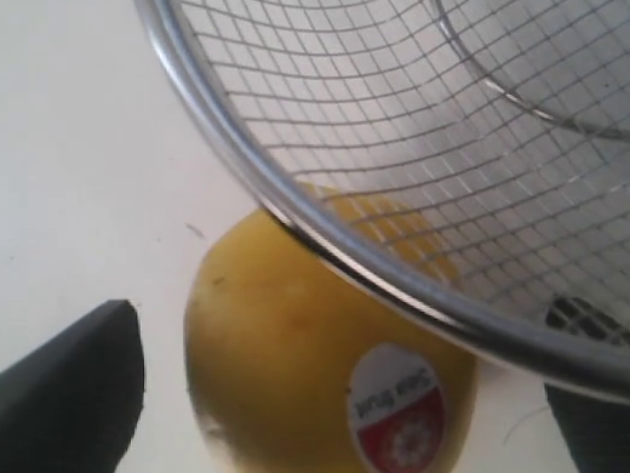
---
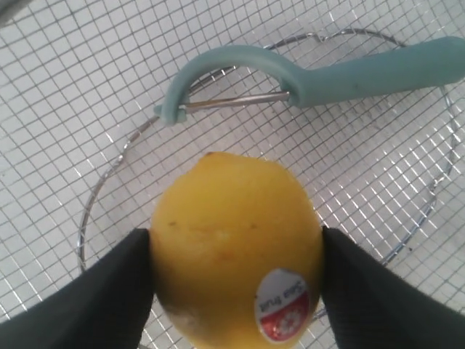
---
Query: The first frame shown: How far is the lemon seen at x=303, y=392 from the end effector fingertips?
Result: about 0.031 meters
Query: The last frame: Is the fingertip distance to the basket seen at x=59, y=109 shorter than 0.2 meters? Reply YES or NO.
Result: YES
